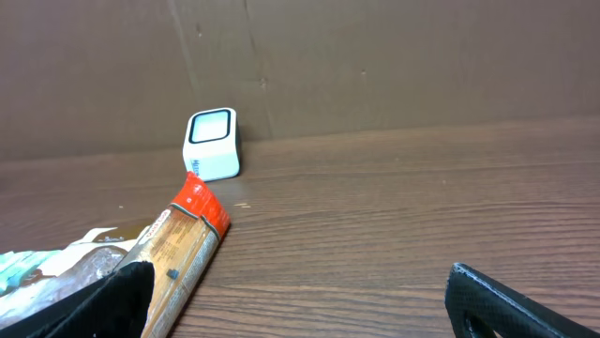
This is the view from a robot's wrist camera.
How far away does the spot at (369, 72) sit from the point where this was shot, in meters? 0.553 m.
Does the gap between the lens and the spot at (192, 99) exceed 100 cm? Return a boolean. False
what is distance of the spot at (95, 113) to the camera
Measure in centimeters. 68.5 cm.
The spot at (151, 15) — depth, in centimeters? 56.3 cm.
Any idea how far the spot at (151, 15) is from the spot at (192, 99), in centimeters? 16.6 cm.
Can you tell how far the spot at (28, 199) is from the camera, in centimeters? 56.6 cm.
